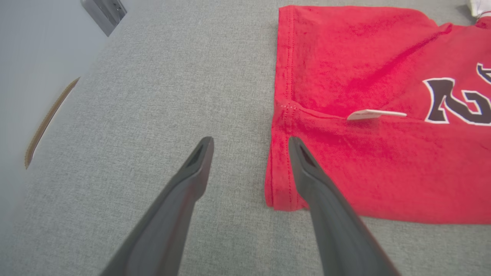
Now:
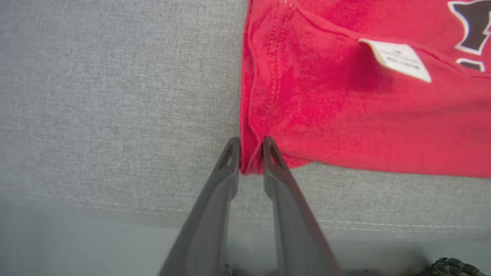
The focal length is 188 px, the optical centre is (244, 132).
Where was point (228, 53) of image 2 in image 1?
[256, 234]
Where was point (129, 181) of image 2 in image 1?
out of view
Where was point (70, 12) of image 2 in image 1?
[134, 181]
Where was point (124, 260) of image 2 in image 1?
out of view
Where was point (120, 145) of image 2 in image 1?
out of view
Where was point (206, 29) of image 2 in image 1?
[240, 211]
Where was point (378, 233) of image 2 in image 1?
out of view
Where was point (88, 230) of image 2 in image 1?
out of view
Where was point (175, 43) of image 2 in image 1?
[214, 221]
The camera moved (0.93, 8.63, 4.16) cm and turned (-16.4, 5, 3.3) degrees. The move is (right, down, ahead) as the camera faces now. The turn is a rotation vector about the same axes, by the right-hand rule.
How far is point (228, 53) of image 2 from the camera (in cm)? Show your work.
Match in image 1: (256, 234)
Lens distortion: small
With the camera's turn undone = (256, 234) rotated by (16.4, -5, -3.3) degrees = (243, 172)
Disparity in y = 172 - 53 = 119 px
Pixels from centre = 172 - 132 = 40 px
Depth = (focal length * move down - pixels from centre * move ahead) / disparity = (188 * 8.63 - 40 * 4.16) / 119 = (1622.44 - 166.4) / 119 = 1456.04 / 119 = 12.2 cm
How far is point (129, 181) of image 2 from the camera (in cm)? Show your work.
Match in image 1: out of view, so can't triangulate
Depth ~ 12.6 cm
